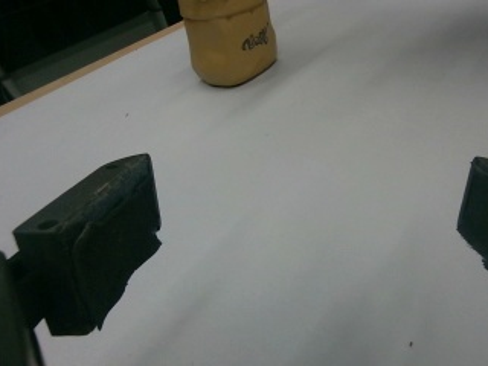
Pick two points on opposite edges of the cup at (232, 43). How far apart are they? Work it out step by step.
Physical span ≈ 7.7 cm
Opposite edges: (189, 43), (275, 43)
Apparent span = 275 − 189 = 86 px
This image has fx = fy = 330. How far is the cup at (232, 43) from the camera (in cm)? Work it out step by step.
Distance from the camera = focal length × physical span / apparent span = 330 × 7.7 / 86 = 29.5 cm
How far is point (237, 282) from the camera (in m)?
0.16
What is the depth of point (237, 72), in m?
0.29
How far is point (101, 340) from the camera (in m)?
0.15
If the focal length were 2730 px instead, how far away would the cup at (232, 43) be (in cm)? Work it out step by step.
Distance from the camera = focal length × physical span / apparent span = 2730 × 7.7 / 86 = 244.4 cm
